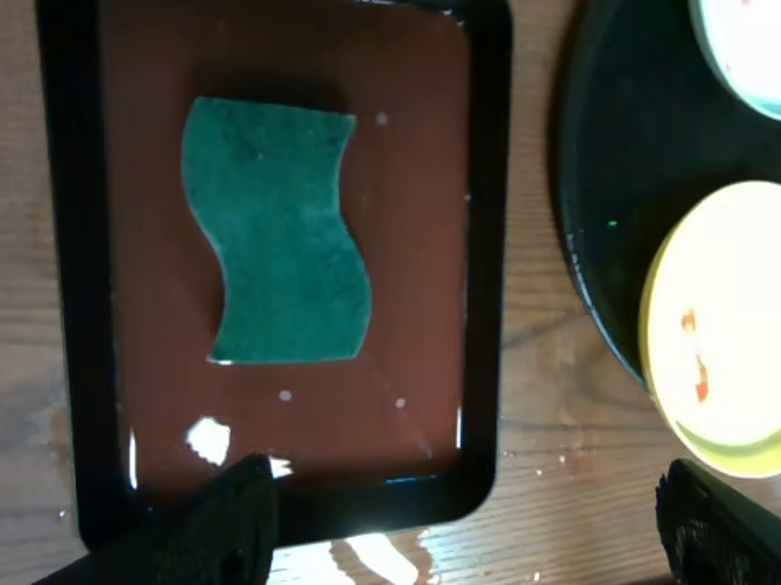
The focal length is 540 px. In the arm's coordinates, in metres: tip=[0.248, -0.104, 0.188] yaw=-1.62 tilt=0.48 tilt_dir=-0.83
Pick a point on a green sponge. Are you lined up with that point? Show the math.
Green sponge: pixel (278, 230)
Spot straight below the gripper: (341, 325)
Offset right in the image ≈ -0.028 m
Offset up in the image ≈ 0.046 m
Image right, in the arm's axes = (cos(yaw), sin(yaw)) = (cos(-1.62), sin(-1.62)) = (-0.049, -0.999)
Image up, in the arm's axes = (-sin(yaw), cos(yaw)) = (0.999, -0.049)
Move = offset right × image right + offset up × image up = -0.028 × (-0.049, -0.999) + 0.046 × (0.999, -0.049) = (0.047, 0.026) m
Goal = tip + move = (0.248, -0.104) + (0.047, 0.026) = (0.295, -0.078) m
Length of the move = √(0.047² + 0.026²) = 0.054 m
Lined up (within 0.02 m)? 0.054 ≥ 0.02, so no
